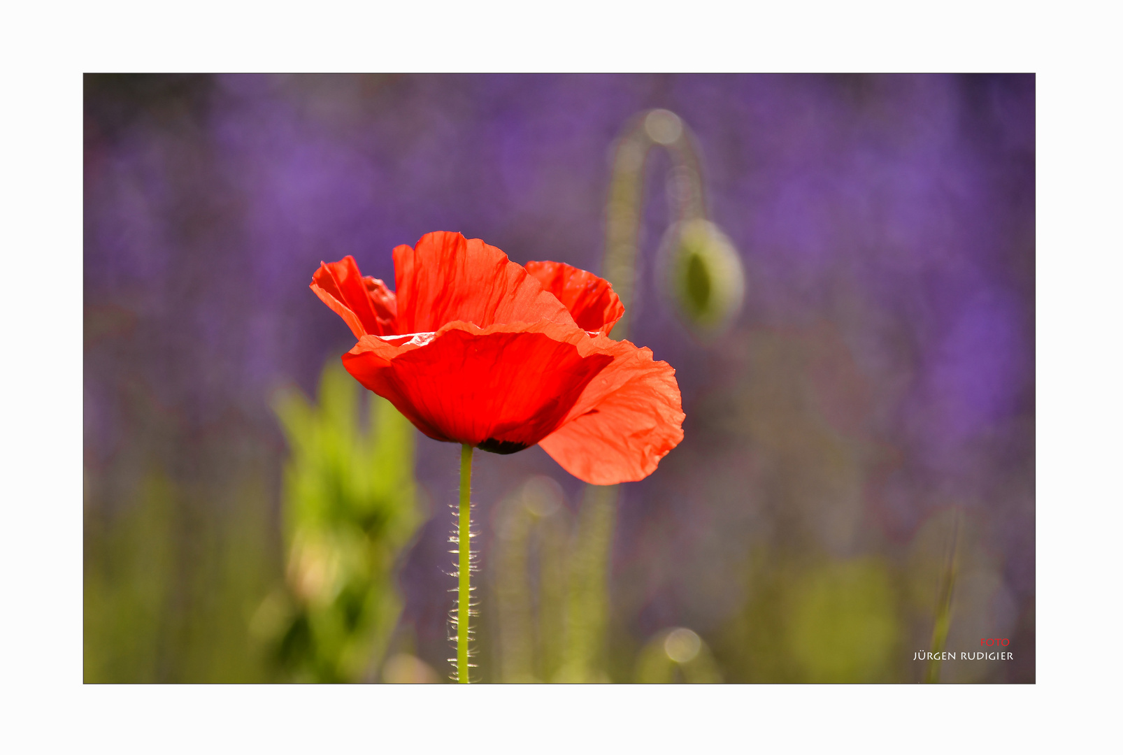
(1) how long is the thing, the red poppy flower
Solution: 2.9 in
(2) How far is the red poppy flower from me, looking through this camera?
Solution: 7.7 in
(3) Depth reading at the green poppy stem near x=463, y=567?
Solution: 7.2 in
